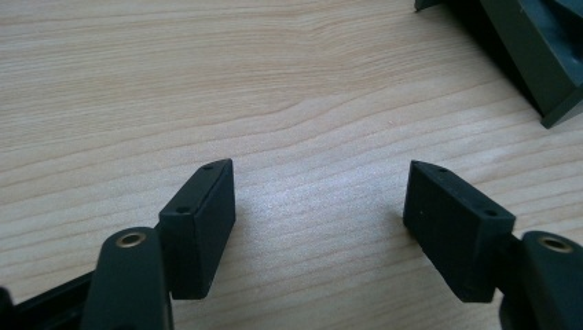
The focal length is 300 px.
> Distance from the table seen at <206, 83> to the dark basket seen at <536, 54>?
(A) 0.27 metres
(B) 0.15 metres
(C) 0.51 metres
B
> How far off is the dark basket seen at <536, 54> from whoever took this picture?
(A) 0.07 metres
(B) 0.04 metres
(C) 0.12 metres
C
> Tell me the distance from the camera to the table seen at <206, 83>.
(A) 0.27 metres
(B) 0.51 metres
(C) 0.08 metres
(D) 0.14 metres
D
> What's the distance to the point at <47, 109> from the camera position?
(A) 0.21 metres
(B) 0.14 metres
B
